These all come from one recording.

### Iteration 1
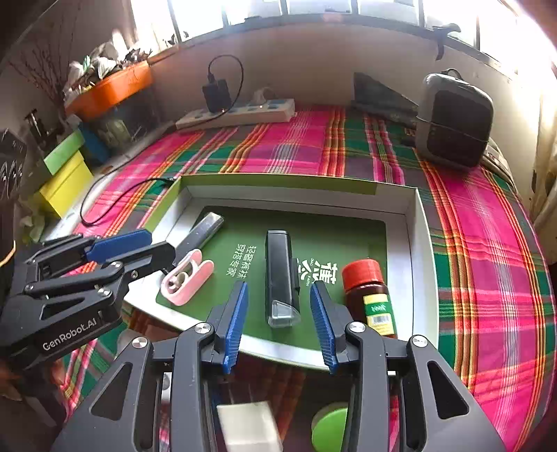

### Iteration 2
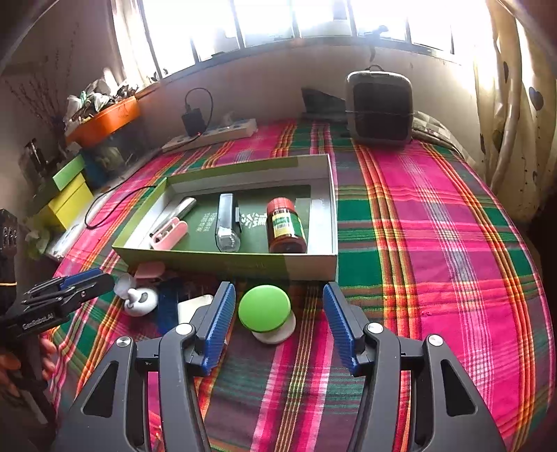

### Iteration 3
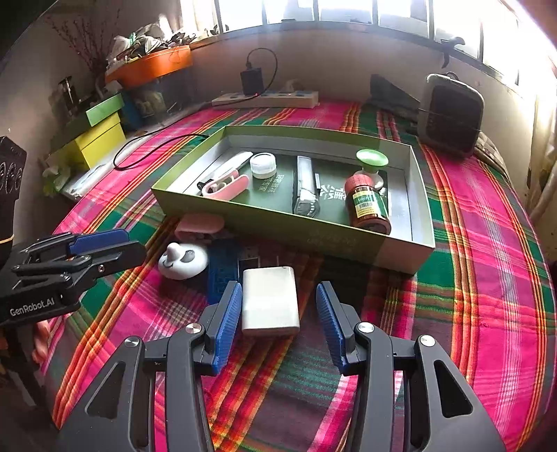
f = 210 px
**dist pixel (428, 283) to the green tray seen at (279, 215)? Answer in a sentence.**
Measured in 3D, the distance from pixel (428, 283) to the green tray seen at (279, 215) is 0.125 m.

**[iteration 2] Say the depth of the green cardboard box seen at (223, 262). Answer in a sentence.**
In camera coordinates, the green cardboard box seen at (223, 262) has a depth of 0.168 m.

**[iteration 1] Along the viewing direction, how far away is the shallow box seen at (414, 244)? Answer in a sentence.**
Seen from the camera, the shallow box seen at (414, 244) lies at a depth of 0.152 m.

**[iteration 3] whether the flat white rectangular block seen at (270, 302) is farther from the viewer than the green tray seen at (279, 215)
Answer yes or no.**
No

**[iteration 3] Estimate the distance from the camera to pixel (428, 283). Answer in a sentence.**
The camera's distance to pixel (428, 283) comes out to 0.130 m.

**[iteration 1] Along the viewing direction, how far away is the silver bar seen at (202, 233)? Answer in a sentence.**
The camera sees the silver bar seen at (202, 233) at a depth of 0.191 m.

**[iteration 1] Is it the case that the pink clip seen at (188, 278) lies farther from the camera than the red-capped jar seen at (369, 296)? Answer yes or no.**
Yes

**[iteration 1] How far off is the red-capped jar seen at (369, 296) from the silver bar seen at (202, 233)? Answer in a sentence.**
Measured point to point, the silver bar seen at (202, 233) and the red-capped jar seen at (369, 296) are 0.150 m apart.

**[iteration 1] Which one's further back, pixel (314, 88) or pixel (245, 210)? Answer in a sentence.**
Of pixel (314, 88) and pixel (245, 210), the one with the larger depth is pixel (314, 88).

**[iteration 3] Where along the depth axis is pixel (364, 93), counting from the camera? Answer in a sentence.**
The camera is separated from pixel (364, 93) by 0.405 m.

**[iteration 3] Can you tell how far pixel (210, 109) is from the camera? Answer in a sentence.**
Measured from the camera, pixel (210, 109) is 0.469 m away.

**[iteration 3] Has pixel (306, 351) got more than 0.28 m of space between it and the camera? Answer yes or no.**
No

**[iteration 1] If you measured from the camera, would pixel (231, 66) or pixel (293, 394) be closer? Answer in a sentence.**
Of pixel (231, 66) and pixel (293, 394), the lower depth value goes to pixel (293, 394).

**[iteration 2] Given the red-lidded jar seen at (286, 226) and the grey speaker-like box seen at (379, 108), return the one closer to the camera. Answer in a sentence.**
Depth-wise, of the red-lidded jar seen at (286, 226) and the grey speaker-like box seen at (379, 108), the nearer is the red-lidded jar.

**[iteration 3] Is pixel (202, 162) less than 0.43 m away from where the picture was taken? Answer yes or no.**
Yes

